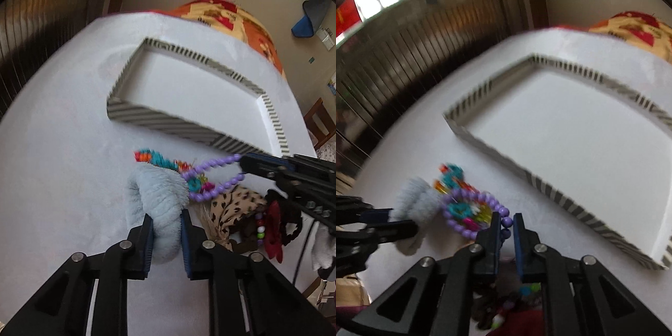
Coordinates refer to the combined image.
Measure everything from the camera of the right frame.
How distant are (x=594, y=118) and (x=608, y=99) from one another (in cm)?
6.7

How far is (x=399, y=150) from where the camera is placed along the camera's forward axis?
0.838 feet

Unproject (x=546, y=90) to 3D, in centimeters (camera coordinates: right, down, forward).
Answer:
(7.3, -13.6, 24.5)

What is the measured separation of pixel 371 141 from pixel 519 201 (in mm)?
468

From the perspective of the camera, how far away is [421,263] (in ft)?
0.194

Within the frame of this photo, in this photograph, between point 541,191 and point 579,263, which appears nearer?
point 579,263

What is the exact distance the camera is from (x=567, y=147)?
18.7 cm

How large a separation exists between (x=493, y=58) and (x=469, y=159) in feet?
1.027

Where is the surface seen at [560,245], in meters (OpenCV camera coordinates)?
(0.058, 0.078, 0.139)

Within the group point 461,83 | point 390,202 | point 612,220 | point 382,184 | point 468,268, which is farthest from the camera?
point 461,83

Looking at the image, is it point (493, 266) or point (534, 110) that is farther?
point (534, 110)

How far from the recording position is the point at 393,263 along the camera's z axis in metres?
0.158

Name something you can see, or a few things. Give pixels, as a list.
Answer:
- purple bead bracelet (472,214)

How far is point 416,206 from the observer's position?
0.440ft

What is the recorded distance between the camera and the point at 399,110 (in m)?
0.382

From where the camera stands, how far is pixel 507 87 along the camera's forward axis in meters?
0.261

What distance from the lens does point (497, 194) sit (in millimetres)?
178

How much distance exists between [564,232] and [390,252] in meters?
0.241
